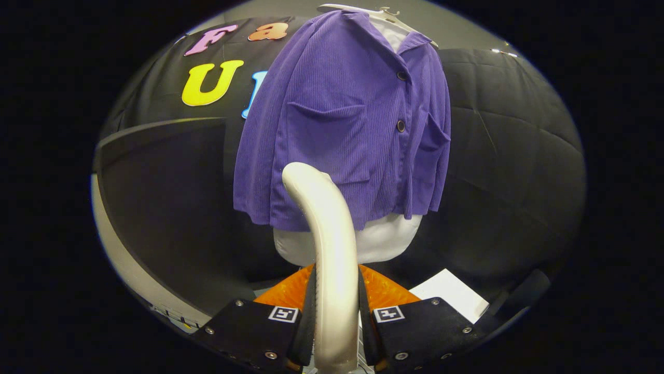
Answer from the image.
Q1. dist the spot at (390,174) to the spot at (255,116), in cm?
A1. ~24.9 centimeters.

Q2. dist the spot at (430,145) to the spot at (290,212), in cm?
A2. ~28.3 centimeters.

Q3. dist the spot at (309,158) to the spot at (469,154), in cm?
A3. ~68.9 centimeters.

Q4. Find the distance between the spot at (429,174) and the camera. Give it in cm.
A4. ~31.0 centimeters.

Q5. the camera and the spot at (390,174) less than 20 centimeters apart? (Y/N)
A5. N.

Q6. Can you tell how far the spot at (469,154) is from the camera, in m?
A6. ~0.544 meters.

